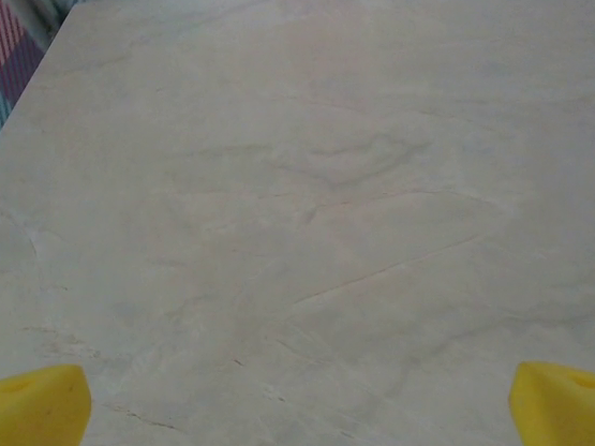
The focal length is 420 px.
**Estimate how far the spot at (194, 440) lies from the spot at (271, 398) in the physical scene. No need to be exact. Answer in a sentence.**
The vector from the spot at (271, 398) to the spot at (194, 440) has a length of 0.04 m.

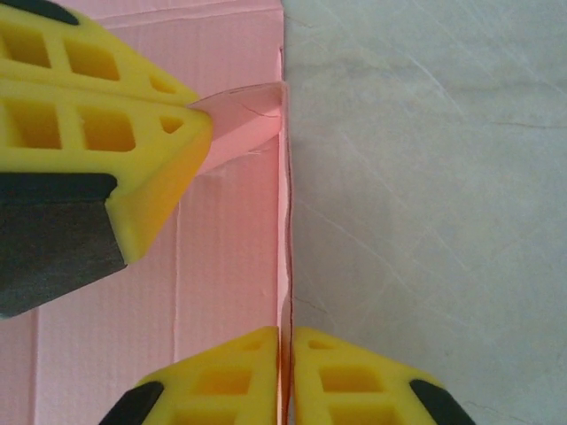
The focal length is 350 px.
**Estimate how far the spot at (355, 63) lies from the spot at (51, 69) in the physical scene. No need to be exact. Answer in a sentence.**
The vector from the spot at (51, 69) to the spot at (355, 63) has a length of 0.09 m.

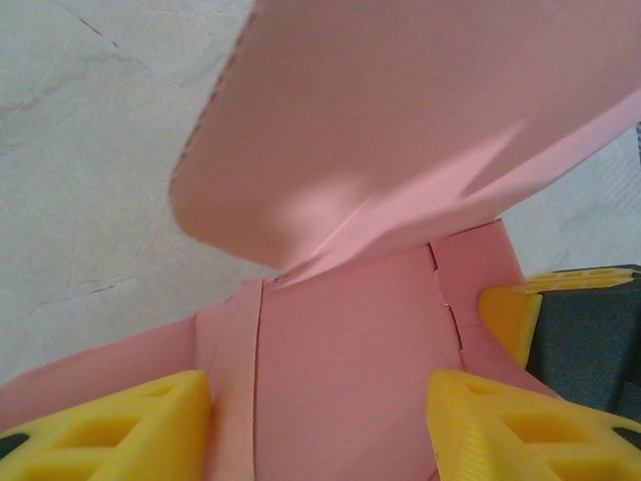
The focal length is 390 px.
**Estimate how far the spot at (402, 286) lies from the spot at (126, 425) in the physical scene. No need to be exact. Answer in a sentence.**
The vector from the spot at (126, 425) to the spot at (402, 286) has a length of 0.15 m.

